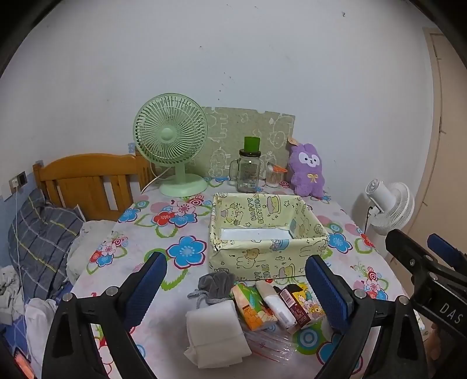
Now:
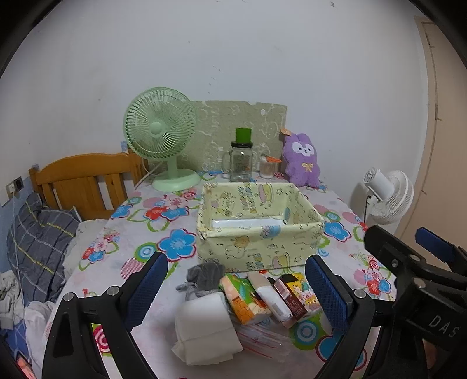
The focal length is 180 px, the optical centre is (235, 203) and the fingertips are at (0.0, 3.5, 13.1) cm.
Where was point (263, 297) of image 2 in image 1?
[271, 305]
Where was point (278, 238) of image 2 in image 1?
[286, 251]
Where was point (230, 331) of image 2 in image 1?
[240, 337]
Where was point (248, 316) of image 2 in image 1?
[257, 323]
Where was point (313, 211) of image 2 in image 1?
[318, 226]
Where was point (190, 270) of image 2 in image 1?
[201, 279]
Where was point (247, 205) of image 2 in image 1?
[255, 216]
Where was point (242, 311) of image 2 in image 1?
[252, 318]
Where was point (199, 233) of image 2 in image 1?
[212, 245]
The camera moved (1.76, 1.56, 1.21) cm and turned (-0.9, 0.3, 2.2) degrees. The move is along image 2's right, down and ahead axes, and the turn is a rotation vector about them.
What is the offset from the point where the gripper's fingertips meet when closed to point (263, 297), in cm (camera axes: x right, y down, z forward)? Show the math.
Match in image 1: (271, 305)
Lens distortion: too large to triangulate
Depth ≈ 21.6 cm
Right of the camera ≈ 3.8 cm
Down from the camera ≈ 12.6 cm
Offset = (right, down, depth) - fingertips = (3.8, 12.6, 21.6) - (0.0, 3.5, 13.1) = (3.8, 9.1, 8.5) cm
Would closing now pinch that exact spot? no
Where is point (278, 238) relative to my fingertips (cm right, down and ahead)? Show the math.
Match in image 1: (286, 251)
Lens distortion: small
Without the rotation = (286, 251) rotated by (0.9, -0.3, -2.2) degrees = (287, 246)
Disparity in x = 287 - 278 = 9 px, too small to triangulate
Depth ≈ 25.2 cm
Right of the camera ≈ 6.2 cm
Down from the camera ≈ 5.0 cm
Offset = (right, down, depth) - fingertips = (6.2, 5.0, 25.2) - (0.0, 3.5, 13.1) = (6.2, 1.5, 12.1) cm
Would closing now pinch that exact spot? no
